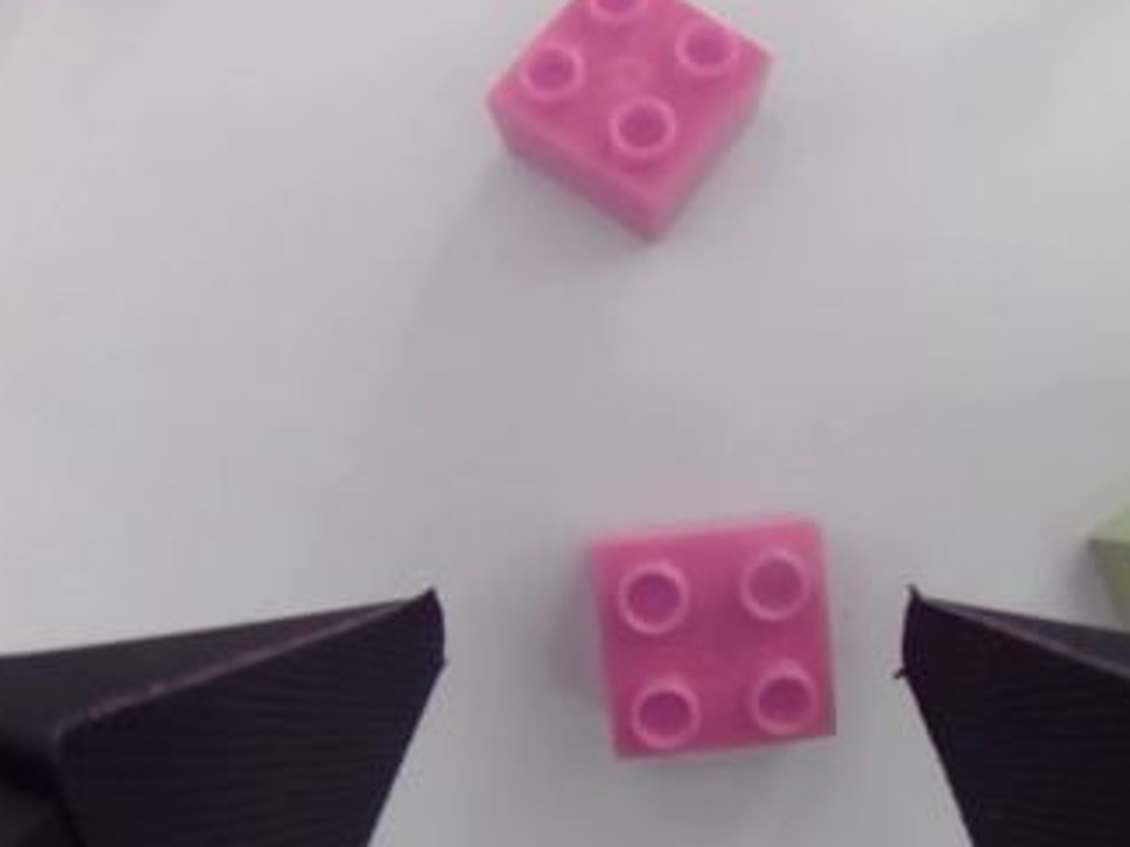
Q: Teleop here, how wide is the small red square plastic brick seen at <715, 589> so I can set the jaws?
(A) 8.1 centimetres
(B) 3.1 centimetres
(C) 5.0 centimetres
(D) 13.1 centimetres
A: (B)
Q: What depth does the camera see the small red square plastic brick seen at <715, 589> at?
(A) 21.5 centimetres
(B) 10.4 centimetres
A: (B)
